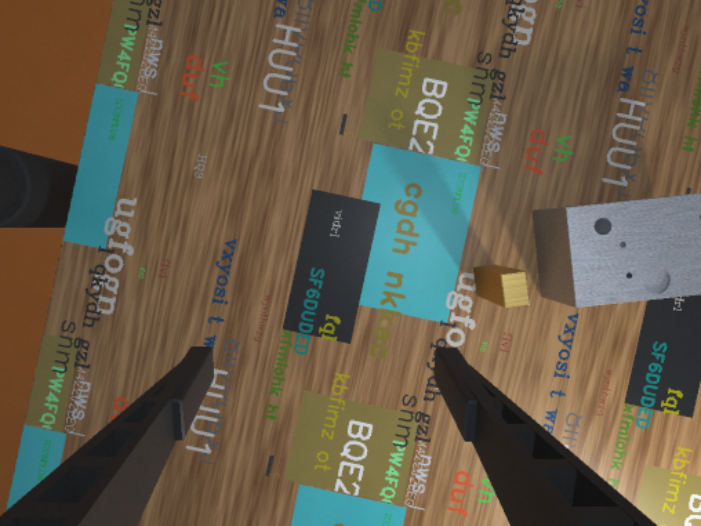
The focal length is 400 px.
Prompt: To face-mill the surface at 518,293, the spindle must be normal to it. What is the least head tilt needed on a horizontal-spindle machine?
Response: 90°

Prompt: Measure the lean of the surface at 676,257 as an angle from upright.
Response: 90°

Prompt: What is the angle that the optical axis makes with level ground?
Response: 84°

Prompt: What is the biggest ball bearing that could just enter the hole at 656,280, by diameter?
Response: 3 centimetres

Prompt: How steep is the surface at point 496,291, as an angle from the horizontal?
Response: 89°

